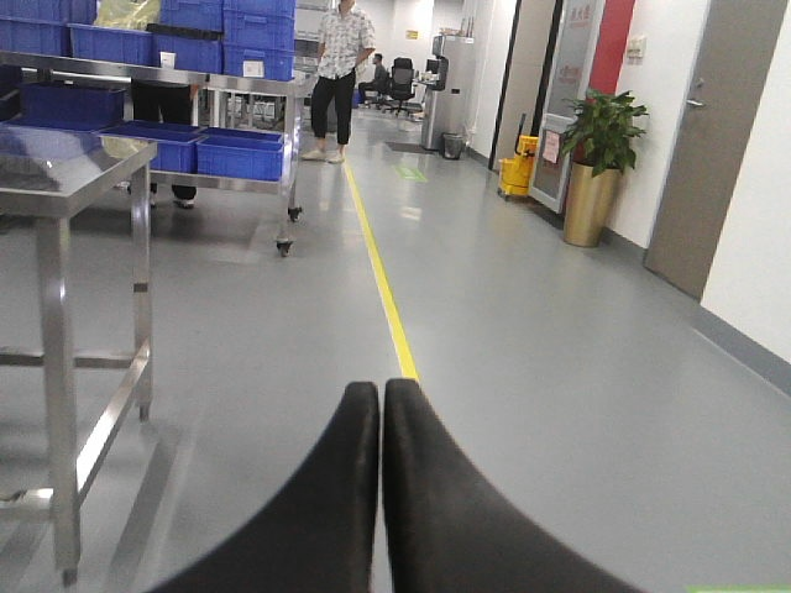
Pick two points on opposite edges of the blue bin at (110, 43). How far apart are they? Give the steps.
True span ≈ 14.3 cm
Edges: (108, 60), (112, 28)
Span in pixels = √((112 − 108)² + (60 − 28)²) = 32 px
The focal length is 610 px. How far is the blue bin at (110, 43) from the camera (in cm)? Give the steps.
Depth = focal length × true span ÷ span in pixels = 610 × 14.3 ÷ 32 = 272.6 cm
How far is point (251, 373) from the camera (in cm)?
201.6
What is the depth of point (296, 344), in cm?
225.3
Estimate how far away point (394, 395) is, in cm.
10.8
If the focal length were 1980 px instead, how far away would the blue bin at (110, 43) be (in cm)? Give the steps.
Depth = focal length × true span ÷ span in pixels = 1980 × 14.3 ÷ 32 = 884.8 cm
